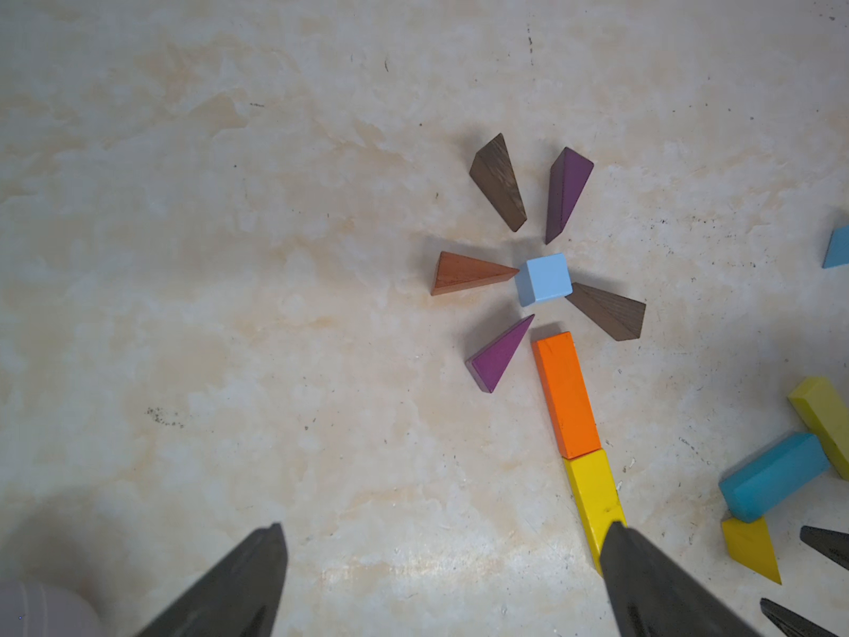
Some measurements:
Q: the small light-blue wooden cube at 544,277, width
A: 3.7 cm
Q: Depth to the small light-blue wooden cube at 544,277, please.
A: 26.0 cm
